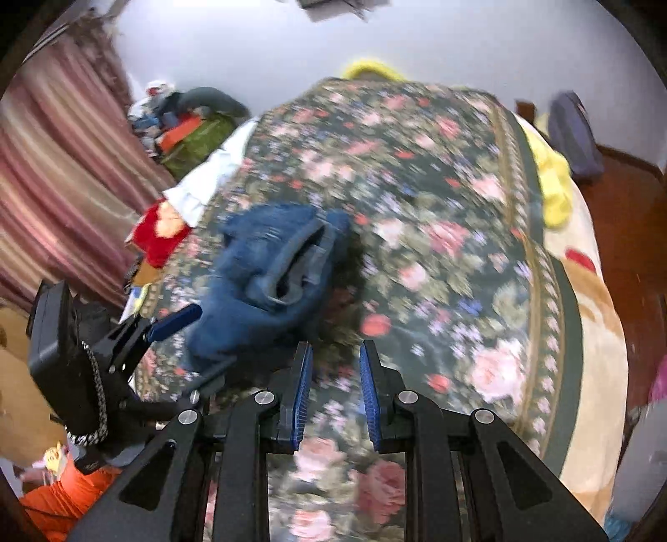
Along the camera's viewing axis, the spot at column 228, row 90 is 1267 millimeters out.
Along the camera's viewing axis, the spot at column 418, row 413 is 67 millimeters out.
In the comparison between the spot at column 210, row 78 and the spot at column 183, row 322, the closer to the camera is the spot at column 183, row 322.
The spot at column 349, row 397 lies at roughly 226 millimeters from the camera.
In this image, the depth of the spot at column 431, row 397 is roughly 208 millimeters.
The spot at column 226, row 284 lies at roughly 231 millimeters from the camera.
